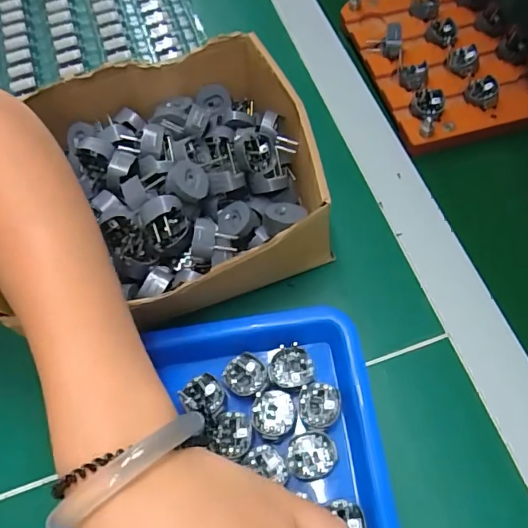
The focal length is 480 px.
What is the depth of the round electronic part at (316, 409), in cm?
28.4
